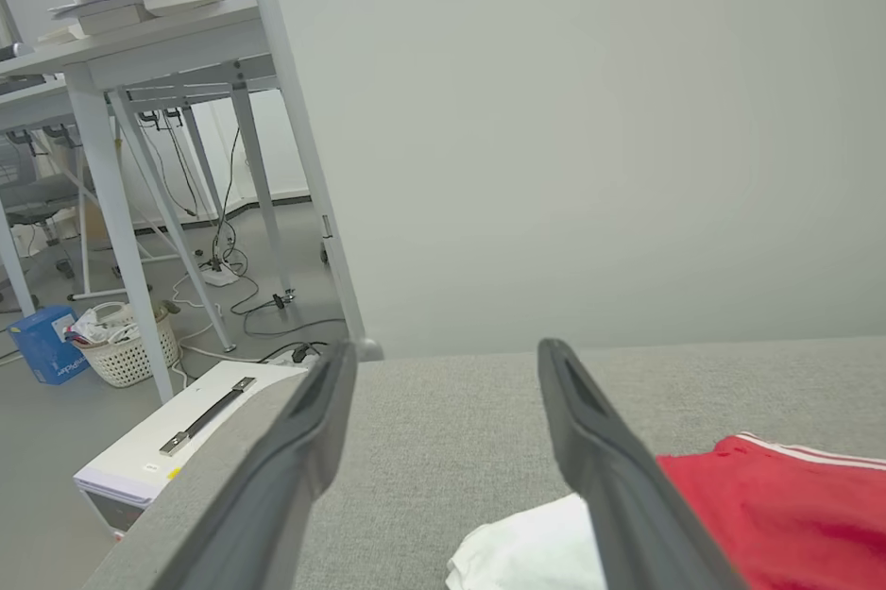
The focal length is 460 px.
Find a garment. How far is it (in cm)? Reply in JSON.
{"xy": [876, 545], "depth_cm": 19.2}
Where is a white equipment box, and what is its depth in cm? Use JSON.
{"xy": [132, 469], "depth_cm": 67.2}
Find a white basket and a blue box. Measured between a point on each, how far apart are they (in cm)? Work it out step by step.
White basket: pixel (115, 359), depth ≈ 121.8 cm
Blue box: pixel (57, 361), depth ≈ 132.6 cm
Gap in the image plane ≈ 25.7 cm
Depth gap = 132.6 − 121.8 = 10.8 cm
Straight-line distance = √(gap in the image plane² + depth gap²) = √(25.7² + 10.8²) = 27.9 cm
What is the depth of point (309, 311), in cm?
152.9
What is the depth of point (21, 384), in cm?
141.8
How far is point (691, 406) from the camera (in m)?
0.328
